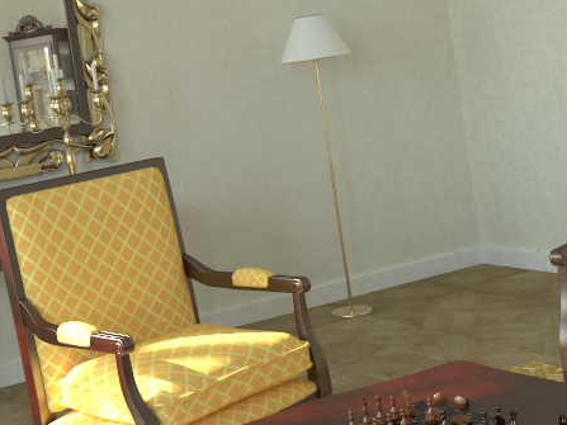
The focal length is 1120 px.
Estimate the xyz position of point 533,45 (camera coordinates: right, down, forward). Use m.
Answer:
(1.32, -0.89, 6.10)

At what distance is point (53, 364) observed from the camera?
3.28m

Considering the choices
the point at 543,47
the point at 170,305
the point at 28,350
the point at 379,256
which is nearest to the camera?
the point at 28,350

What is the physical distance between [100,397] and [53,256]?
47 centimetres

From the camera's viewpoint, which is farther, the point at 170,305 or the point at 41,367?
the point at 170,305

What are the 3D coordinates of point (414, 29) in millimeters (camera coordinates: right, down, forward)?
(744, -1047, 6495)

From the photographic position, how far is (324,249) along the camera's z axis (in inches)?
246

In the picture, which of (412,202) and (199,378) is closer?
(199,378)

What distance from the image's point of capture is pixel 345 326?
568 centimetres

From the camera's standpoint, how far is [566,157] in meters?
6.06

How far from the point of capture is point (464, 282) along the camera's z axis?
6.34 m

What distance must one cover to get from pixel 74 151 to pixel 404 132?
1999 millimetres

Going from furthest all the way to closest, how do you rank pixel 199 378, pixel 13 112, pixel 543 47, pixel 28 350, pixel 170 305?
pixel 543 47
pixel 13 112
pixel 170 305
pixel 28 350
pixel 199 378

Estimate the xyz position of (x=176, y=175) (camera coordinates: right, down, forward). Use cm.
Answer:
(-55, -19, 578)

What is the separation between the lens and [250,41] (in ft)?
19.6

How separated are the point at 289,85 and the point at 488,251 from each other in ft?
5.20

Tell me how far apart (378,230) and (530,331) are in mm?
1440

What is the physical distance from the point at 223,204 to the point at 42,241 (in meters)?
2.67

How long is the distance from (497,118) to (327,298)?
1.40 meters

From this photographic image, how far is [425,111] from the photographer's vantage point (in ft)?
21.5

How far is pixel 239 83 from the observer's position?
5936 mm

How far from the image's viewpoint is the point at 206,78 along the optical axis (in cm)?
584

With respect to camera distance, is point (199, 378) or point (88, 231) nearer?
point (199, 378)
